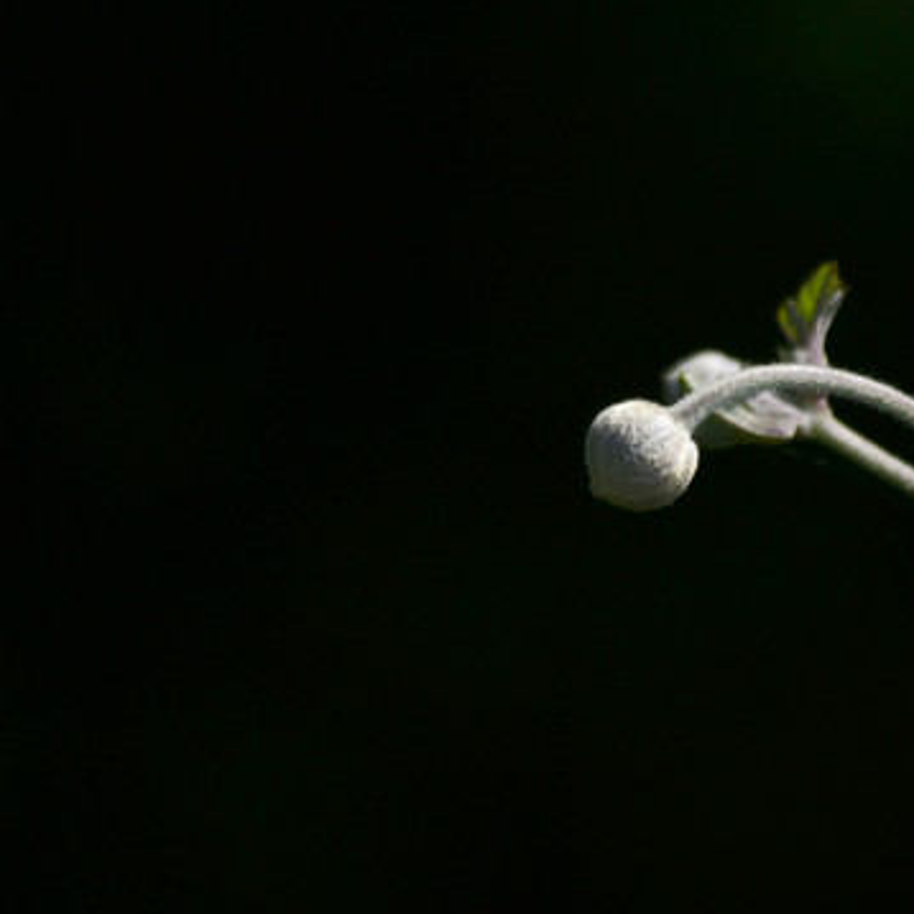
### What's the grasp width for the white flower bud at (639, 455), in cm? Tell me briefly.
It measures about 1.1 cm.

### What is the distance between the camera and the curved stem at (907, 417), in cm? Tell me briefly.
About 20.2 cm.

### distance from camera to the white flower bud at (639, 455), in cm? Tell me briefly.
Looks like 20.1 cm.

